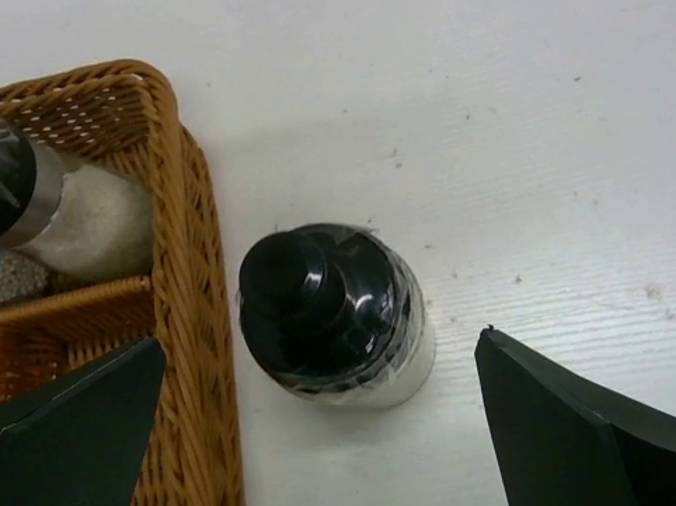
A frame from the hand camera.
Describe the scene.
A container with a shiny black top stands on a worn white surface, between two dark gripper fingers. To its left is a brown woven basket with divided compartments, holding a container with pale contents and a dark lid.

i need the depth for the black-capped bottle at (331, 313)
It's about 16.2 cm away.

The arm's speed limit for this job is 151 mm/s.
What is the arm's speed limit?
151 mm/s

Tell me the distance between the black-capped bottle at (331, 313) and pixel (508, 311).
Just about 13.9 cm.

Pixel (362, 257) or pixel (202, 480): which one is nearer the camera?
That's pixel (362, 257).

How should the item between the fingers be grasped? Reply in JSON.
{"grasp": "close the fingers around the sides of the body", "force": "gentle but firm", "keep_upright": true, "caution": "avoid bumping the basket beside it"}

